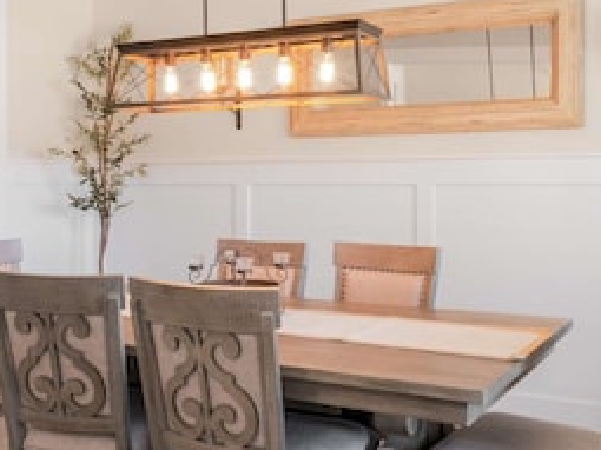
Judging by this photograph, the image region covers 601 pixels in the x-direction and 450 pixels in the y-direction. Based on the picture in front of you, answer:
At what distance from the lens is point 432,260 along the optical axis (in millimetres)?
3203

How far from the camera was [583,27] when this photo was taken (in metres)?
3.84

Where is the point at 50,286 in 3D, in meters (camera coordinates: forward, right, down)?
(2.30, -0.69, 0.17)

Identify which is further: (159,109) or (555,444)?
(159,109)

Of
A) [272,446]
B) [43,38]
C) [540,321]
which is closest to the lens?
[272,446]

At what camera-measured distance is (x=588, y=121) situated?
3862 millimetres

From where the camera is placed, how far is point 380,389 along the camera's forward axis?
2.10m

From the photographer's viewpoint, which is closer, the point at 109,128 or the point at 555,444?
the point at 555,444

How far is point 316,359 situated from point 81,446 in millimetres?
749

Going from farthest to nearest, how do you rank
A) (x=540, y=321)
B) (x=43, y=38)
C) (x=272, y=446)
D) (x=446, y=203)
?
(x=43, y=38) > (x=446, y=203) > (x=540, y=321) > (x=272, y=446)

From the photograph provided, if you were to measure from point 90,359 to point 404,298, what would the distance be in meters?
1.34

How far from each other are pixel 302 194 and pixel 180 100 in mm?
1727

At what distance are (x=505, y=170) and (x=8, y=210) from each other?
2842mm

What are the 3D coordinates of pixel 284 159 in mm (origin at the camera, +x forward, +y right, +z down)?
(4682, -93, -377)

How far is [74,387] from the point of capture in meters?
2.38

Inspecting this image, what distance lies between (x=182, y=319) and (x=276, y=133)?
2742 mm

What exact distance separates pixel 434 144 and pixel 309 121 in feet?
2.43

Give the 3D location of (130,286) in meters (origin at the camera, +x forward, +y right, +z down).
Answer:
(2.13, -0.43, 0.15)

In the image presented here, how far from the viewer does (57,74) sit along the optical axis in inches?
202

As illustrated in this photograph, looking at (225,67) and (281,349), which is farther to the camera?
(225,67)

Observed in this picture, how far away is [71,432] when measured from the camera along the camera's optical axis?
2434mm

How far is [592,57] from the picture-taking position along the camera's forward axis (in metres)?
3.83

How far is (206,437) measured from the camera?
2163 mm
